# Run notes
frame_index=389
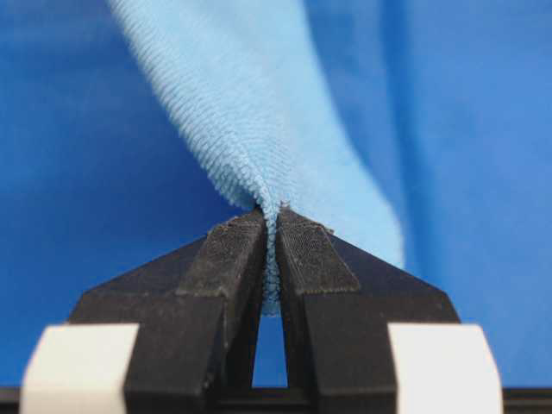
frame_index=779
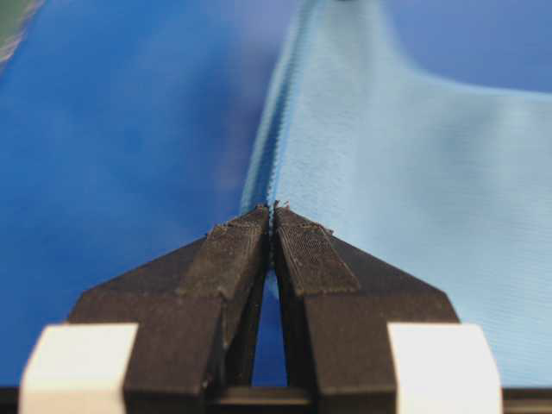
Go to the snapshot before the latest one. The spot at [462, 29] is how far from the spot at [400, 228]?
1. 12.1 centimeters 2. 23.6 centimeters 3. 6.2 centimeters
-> 1
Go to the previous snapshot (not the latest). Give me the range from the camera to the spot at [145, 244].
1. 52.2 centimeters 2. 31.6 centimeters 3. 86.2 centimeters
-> 2
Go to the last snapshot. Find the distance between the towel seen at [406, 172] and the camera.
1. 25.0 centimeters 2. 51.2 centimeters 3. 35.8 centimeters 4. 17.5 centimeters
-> 1
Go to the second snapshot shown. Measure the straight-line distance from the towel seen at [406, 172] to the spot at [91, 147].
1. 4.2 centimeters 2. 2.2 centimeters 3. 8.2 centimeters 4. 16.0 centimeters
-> 4
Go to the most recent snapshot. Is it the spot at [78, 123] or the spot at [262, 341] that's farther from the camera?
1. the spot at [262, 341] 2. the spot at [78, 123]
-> 2
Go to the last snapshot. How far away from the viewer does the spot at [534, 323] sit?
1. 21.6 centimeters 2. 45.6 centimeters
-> 1
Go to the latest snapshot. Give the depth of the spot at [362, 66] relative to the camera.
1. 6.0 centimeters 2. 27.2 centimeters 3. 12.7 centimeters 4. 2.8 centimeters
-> 2
